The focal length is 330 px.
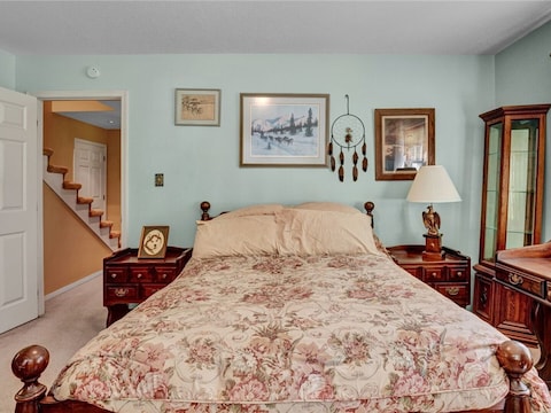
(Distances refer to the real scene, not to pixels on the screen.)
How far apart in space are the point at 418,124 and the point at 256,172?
1618 millimetres

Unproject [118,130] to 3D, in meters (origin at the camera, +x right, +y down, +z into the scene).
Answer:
(-2.71, -1.32, 5.89)

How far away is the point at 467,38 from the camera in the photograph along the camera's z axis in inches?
108

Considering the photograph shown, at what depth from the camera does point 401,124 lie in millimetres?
3088

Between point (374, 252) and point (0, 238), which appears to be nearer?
point (374, 252)

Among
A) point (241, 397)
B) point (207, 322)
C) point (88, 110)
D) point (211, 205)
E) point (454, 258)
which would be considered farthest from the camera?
point (88, 110)

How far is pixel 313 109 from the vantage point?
3.12 meters

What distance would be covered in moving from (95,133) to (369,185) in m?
4.57

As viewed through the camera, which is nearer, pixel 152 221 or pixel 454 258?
pixel 454 258

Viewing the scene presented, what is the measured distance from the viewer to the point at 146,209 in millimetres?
3219

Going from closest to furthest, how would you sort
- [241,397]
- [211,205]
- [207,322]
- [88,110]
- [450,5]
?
[241,397] → [207,322] → [450,5] → [211,205] → [88,110]

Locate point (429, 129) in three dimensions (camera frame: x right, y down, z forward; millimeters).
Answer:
(1483, -740, 3074)

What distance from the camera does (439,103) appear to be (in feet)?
10.1

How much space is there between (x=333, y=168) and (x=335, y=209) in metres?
0.49

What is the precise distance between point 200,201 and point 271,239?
1011 millimetres

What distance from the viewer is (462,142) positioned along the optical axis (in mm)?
3077

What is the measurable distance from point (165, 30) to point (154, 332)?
247 centimetres

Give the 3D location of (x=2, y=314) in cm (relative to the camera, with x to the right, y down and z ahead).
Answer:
(-233, 93, 297)

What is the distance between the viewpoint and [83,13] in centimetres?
251

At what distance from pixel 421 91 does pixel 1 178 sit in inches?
150

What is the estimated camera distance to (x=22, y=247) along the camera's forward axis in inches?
122

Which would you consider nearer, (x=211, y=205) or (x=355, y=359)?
(x=355, y=359)

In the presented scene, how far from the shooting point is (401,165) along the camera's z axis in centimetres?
311
